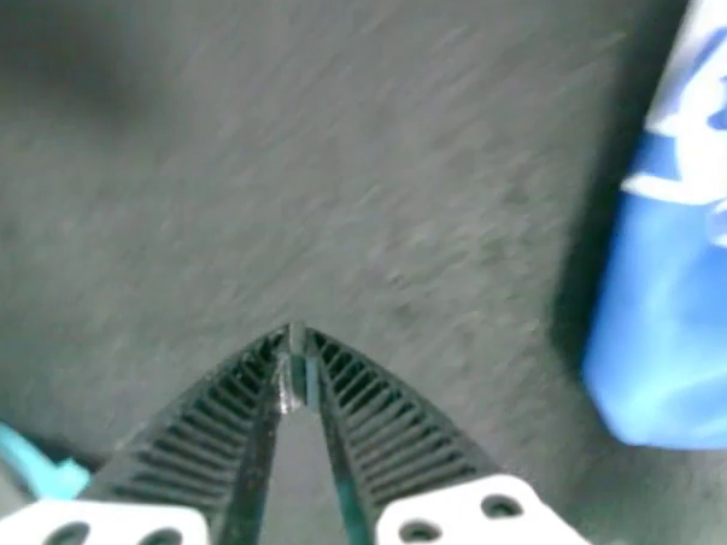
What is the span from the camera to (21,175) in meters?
0.194

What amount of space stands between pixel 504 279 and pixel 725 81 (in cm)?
9.1

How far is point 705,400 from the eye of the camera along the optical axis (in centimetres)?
19.3

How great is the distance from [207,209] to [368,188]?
0.193 ft

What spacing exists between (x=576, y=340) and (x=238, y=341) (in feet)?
0.433

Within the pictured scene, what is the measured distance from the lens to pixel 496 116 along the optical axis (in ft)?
0.622

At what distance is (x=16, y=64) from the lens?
18.5cm

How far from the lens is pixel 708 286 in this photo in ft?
0.605

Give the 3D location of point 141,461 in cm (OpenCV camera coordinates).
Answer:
(-3.5, 3.0, 8.6)

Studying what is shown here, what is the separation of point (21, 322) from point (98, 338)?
0.102 feet

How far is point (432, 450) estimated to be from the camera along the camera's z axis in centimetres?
9.1

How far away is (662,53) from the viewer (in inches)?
7.16

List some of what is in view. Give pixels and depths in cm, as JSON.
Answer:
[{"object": "blue shirt", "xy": [686, 248], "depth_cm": 18.1}]

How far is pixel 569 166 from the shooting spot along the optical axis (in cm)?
19.4

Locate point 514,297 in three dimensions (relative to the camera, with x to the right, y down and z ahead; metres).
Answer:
(0.057, 0.009, 0.209)
